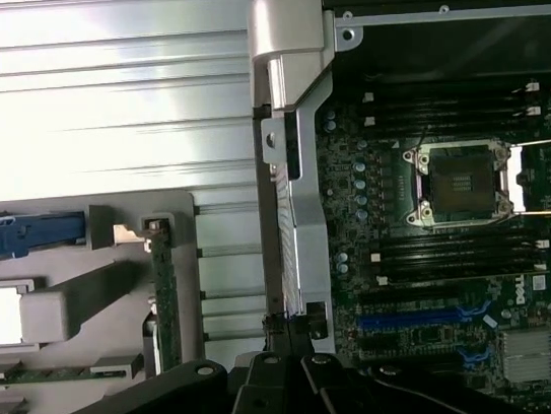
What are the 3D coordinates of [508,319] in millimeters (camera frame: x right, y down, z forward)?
(212, 102, 363)

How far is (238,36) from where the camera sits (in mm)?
365

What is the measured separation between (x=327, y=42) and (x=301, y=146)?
0.055m

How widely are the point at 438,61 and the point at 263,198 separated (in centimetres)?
17.5

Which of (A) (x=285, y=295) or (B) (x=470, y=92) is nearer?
(A) (x=285, y=295)

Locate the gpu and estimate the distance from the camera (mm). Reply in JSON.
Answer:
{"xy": [164, 300], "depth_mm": 301}

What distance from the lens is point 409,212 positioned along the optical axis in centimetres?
35.7

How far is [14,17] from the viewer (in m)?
0.360

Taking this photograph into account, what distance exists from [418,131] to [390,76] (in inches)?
2.18

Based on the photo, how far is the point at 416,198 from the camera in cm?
35.7

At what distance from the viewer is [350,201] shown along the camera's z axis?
35.5 cm

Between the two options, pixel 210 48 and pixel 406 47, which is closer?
pixel 406 47

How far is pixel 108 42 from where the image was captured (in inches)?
14.26

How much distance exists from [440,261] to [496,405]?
0.289 m

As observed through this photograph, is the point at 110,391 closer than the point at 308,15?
No

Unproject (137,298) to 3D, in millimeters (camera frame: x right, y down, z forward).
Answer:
(-127, 85, 363)

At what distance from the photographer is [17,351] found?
34.8 centimetres

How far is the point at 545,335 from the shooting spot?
36.0cm
